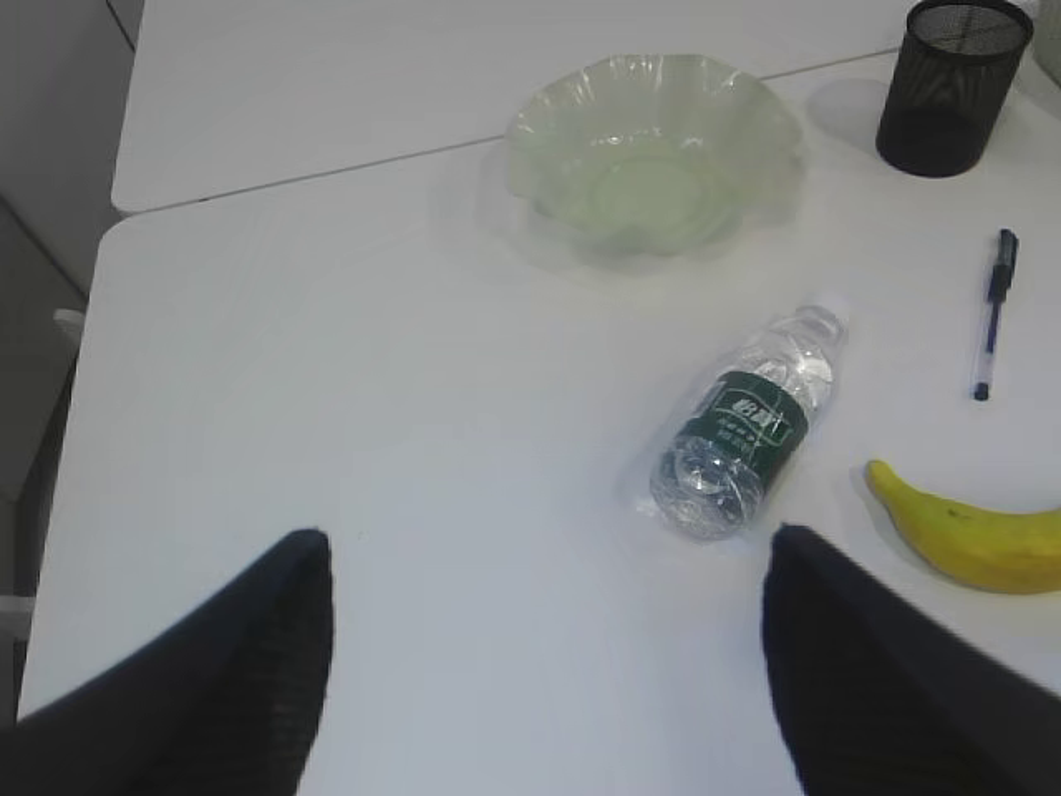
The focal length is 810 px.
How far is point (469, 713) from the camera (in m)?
0.434
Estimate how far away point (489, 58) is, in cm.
79.3
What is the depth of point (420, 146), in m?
0.726
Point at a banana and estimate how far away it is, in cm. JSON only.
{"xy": [992, 551], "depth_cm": 42.1}
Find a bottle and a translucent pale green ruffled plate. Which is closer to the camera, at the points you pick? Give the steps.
Bottle: pixel (720, 465), depth ≈ 44.2 cm
Translucent pale green ruffled plate: pixel (642, 150), depth ≈ 68.0 cm
Comparison: 44.2 < 68.0
Answer: bottle
